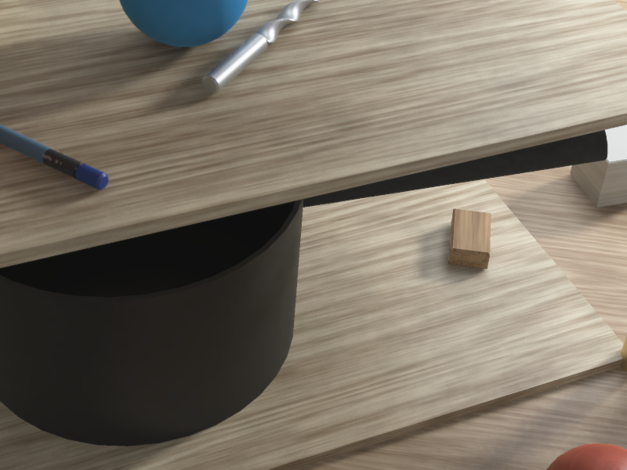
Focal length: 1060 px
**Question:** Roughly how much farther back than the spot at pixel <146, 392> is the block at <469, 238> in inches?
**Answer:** 5.9

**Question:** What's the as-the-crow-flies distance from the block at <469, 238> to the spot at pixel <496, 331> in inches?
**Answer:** 2.9

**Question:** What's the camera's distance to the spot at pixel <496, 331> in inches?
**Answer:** 26.1

